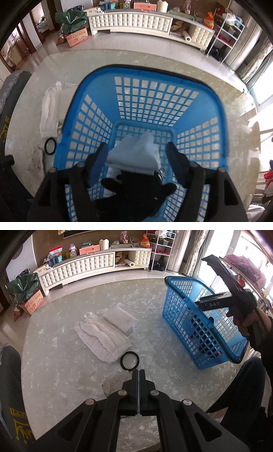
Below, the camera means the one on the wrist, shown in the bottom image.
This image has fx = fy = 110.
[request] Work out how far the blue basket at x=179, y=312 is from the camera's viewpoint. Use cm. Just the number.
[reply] 24
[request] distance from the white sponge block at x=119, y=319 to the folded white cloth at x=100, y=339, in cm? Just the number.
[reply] 8
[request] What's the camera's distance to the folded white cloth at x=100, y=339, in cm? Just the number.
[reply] 25
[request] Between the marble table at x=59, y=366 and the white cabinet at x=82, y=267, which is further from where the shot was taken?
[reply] white cabinet
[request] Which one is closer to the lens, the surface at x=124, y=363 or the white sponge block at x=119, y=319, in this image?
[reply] surface at x=124, y=363
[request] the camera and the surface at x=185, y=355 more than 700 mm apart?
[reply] Nope.
